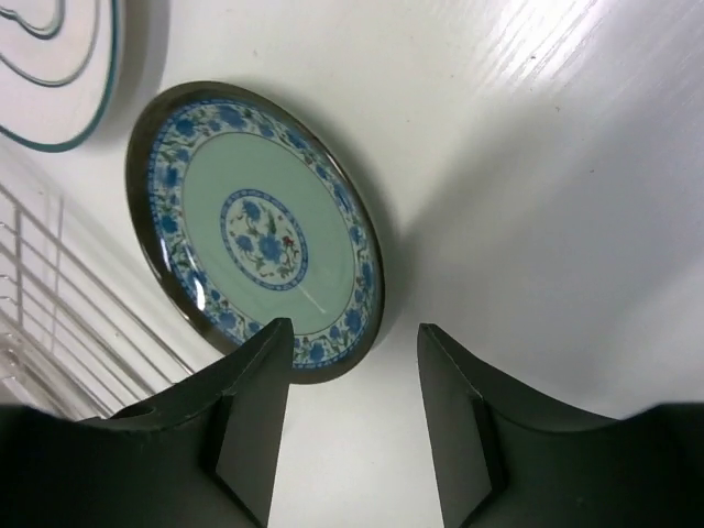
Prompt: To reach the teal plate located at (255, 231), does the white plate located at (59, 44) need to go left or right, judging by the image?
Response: right

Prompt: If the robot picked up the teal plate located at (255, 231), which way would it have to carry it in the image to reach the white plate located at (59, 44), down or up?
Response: up

